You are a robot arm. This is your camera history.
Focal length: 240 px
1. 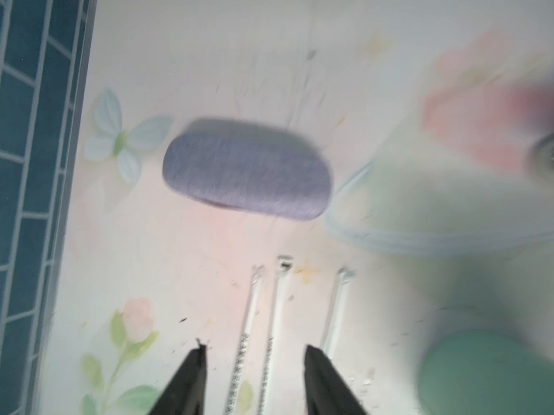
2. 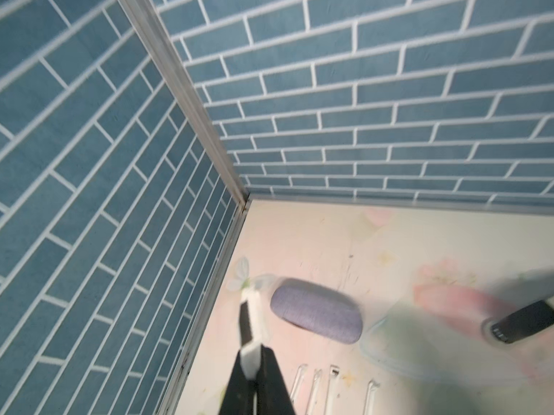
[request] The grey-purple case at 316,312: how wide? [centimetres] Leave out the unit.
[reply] 9.1
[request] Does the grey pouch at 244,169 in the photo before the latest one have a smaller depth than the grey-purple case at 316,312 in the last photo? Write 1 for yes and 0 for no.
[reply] 1
